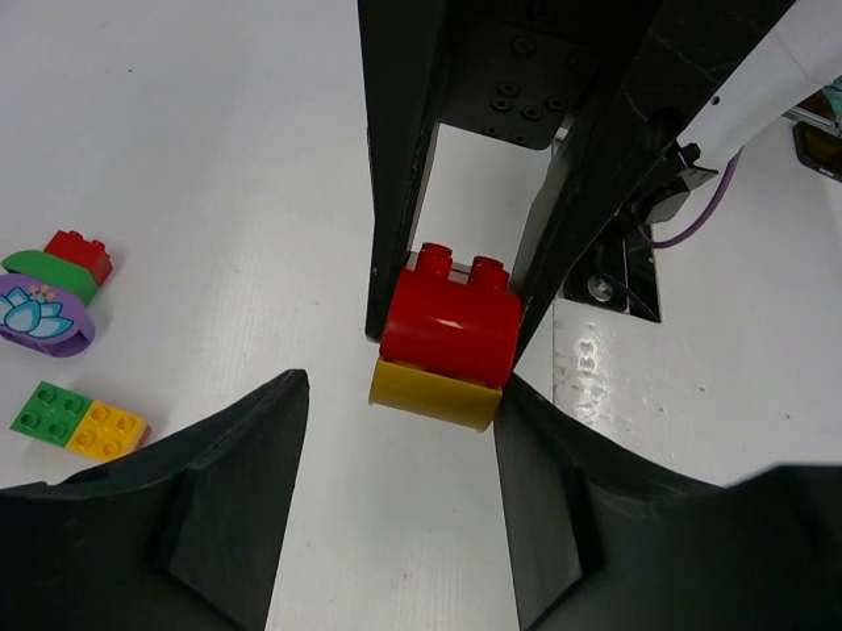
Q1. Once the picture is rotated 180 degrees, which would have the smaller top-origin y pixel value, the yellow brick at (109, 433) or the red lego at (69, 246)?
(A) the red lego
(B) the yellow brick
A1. (B)

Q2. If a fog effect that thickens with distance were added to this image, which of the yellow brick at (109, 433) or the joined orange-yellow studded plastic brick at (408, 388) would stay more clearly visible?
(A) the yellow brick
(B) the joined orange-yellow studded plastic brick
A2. (B)

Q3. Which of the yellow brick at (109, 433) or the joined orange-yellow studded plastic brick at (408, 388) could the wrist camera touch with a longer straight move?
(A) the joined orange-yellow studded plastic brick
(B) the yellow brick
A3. (B)

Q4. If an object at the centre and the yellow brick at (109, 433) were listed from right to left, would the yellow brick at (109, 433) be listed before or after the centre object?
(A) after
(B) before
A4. (A)

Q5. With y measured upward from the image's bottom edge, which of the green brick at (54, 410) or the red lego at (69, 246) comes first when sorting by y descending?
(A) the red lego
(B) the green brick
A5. (A)

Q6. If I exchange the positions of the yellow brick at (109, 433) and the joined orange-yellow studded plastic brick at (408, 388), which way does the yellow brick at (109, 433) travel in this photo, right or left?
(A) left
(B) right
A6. (B)

